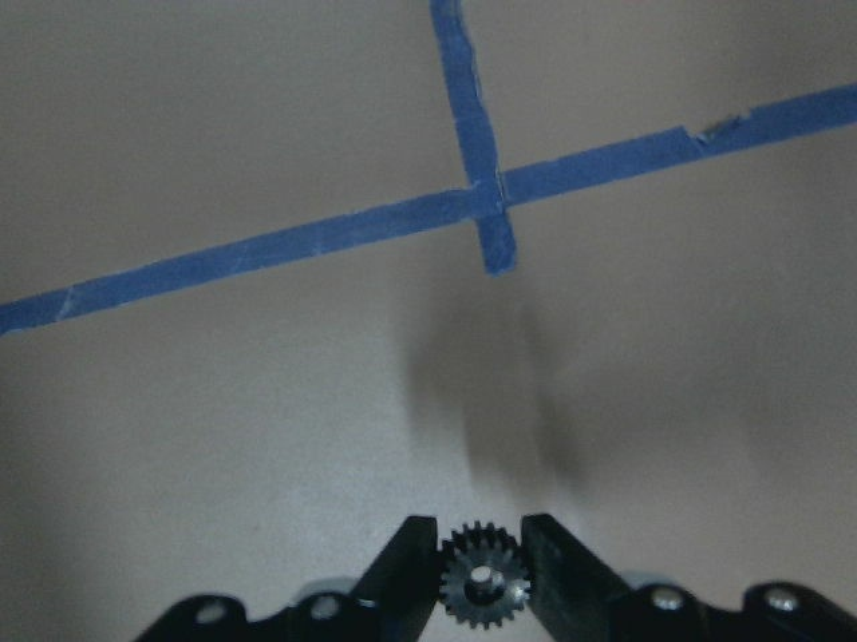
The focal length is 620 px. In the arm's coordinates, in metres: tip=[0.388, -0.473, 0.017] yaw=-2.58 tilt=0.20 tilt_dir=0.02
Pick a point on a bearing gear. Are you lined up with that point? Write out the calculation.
Bearing gear: at (484, 578)
Going straight down, the gripper lands at: (485, 516)
Offset right in the image ≈ 0.004 m
Offset up in the image ≈ 0.000 m
Image right, in the arm's axes = (cos(yaw), sin(yaw)) = (cos(-2.58), sin(-2.58)) = (-0.846, -0.533)
Image up, in the arm's axes = (-sin(yaw), cos(yaw)) = (0.533, -0.846)
Move = offset right × image right + offset up × image up = 0.004 × (-0.846, -0.533) + 0.000 × (0.533, -0.846) = (-0.003, -0.002) m
Target = tip + move = (0.388, -0.473) + (-0.003, -0.002) = (0.385, -0.475) m
Distance to move = √((-0.003)² + (-0.002)²) = 0.004 m
Lined up (within 0.02 m)? 0.004 < 0.02, so yes
